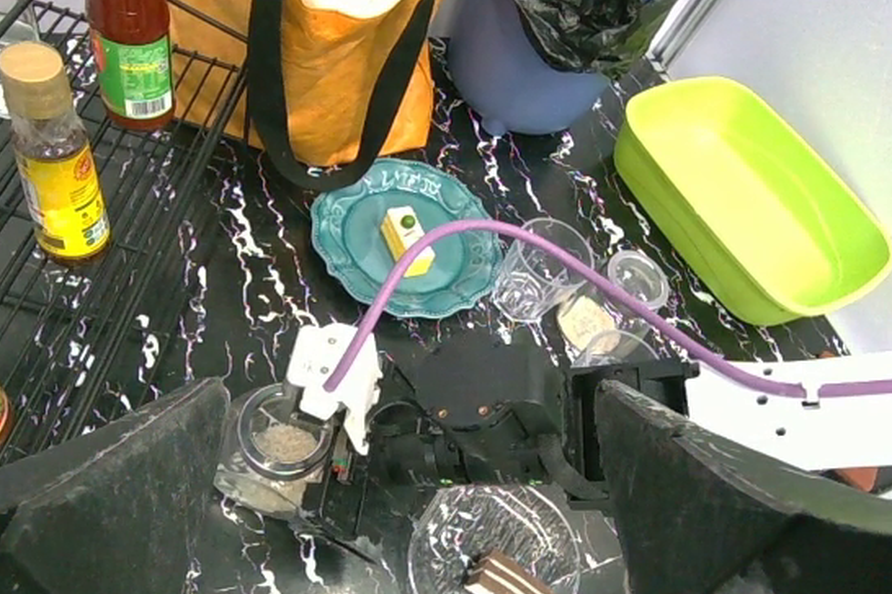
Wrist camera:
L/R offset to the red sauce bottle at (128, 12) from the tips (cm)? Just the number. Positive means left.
+18.7
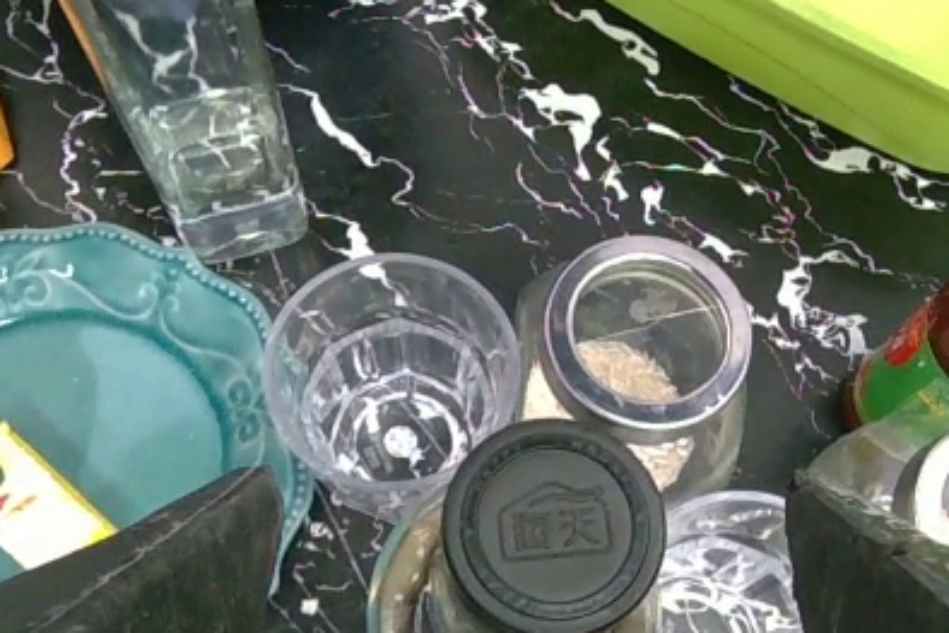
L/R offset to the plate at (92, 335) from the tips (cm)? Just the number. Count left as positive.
+18.3
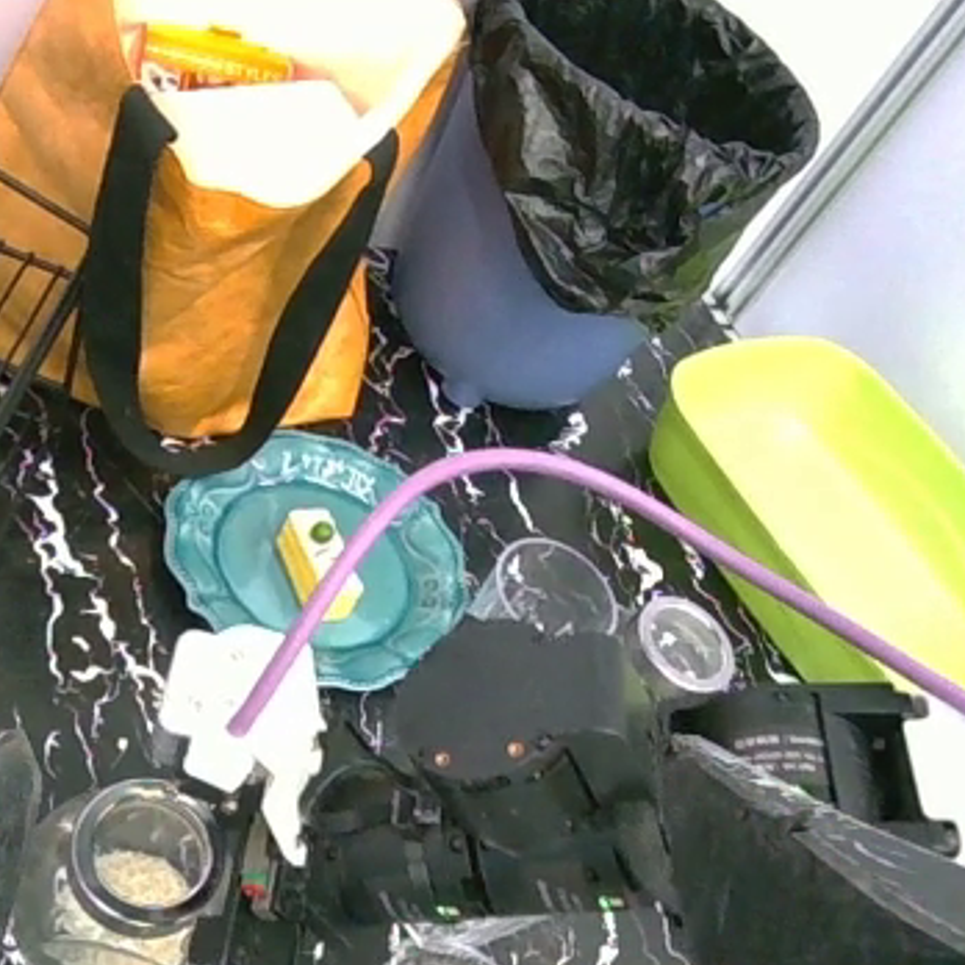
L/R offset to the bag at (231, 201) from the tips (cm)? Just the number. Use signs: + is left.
+6.0
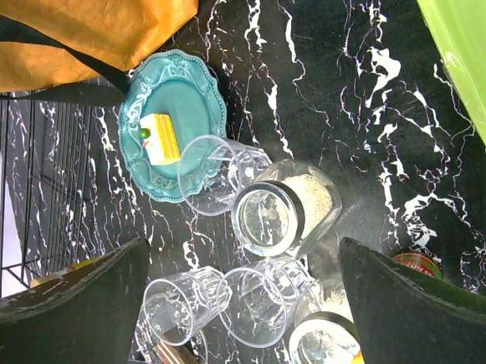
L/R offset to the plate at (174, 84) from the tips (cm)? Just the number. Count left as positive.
+10.1
